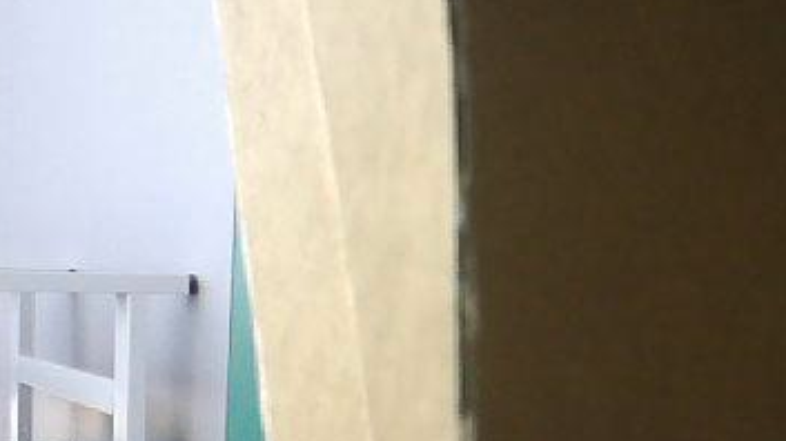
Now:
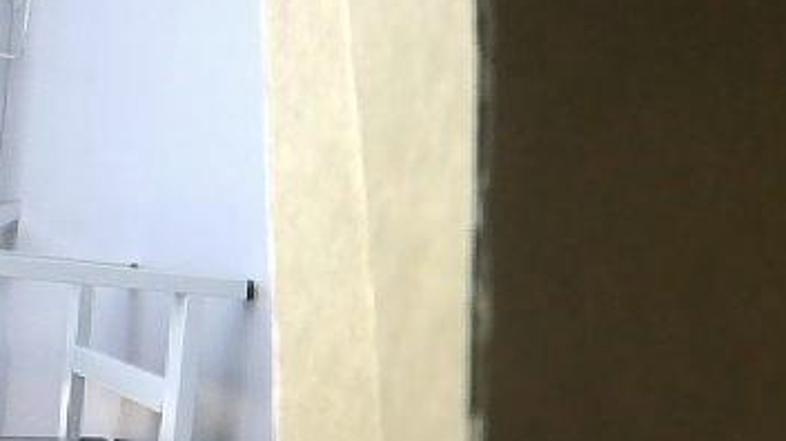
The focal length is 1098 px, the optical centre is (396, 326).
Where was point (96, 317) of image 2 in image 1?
[39, 324]
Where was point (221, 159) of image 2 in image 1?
[152, 156]
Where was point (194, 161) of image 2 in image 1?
[125, 160]
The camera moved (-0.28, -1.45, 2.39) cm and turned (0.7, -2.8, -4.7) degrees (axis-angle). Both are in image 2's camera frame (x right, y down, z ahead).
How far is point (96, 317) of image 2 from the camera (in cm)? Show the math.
Match in image 1: (39, 324)
Lens distortion: small
Corrected for the turn = (39, 324) rotated by (-0.7, 2.8, 4.7) degrees = (98, 311)
Disparity in y = 311 - 317 = -6 px, too small to triangulate
Estimated depth ≈ 322.8 cm
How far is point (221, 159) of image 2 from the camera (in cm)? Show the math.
Match in image 1: (152, 156)
Lens distortion: small
Corrected for the turn = (152, 156) rotated by (-0.7, 2.8, 4.7) degrees = (222, 154)
Disparity in y = 154 - 159 = -5 px, too small to triangulate
Estimated depth ≈ 269.5 cm
